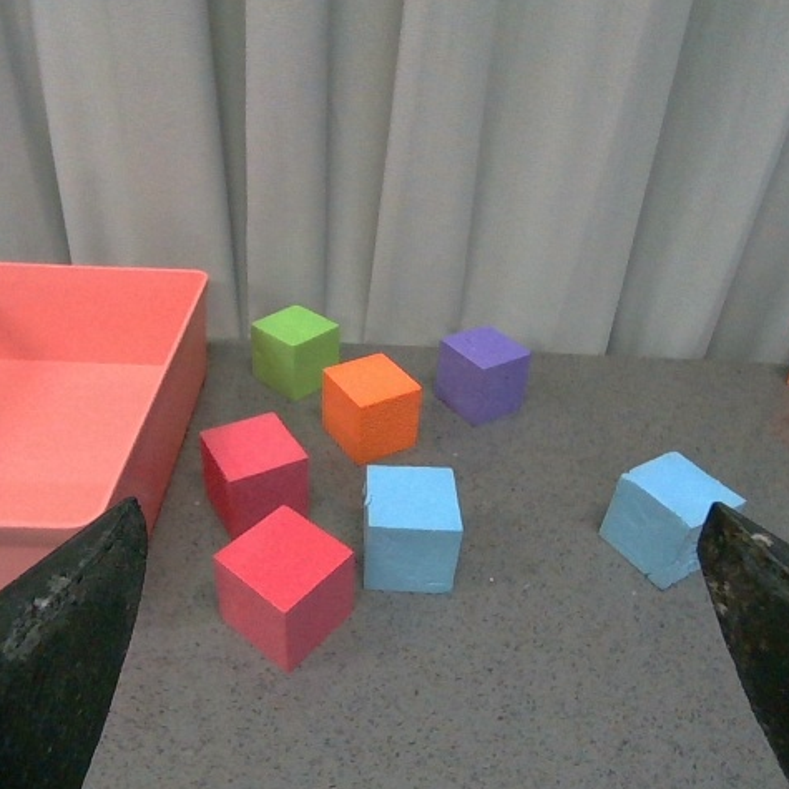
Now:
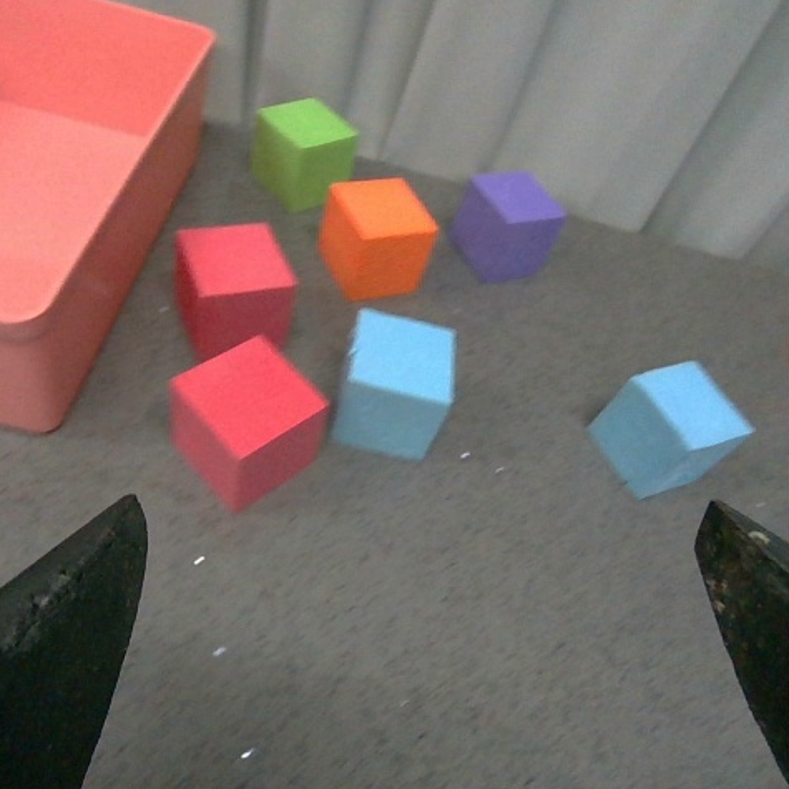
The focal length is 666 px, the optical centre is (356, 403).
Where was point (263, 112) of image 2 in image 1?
[256, 324]
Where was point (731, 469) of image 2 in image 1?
hidden
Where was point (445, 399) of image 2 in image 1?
[458, 528]
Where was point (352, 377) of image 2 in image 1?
[371, 525]
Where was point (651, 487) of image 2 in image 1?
[671, 573]
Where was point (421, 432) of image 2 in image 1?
[443, 564]
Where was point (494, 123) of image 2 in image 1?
[452, 292]
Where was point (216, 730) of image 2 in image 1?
out of view
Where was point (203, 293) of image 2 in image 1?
[230, 479]
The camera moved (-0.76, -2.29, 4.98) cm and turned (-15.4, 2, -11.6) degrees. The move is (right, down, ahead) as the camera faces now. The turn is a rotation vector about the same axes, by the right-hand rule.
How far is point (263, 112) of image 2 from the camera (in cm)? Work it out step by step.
Match in image 1: (256, 324)
Lens distortion: small
Without the rotation = (256, 324) rotated by (15.4, -2, 11.6) degrees = (262, 109)
Parallax in y = 109 - 112 = -3 px, too small to triangulate
Estimated depth ~ 52.8 cm
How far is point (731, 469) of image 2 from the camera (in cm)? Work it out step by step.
Match in image 1: hidden, so can't triangulate
Estimated depth ~ 47.5 cm
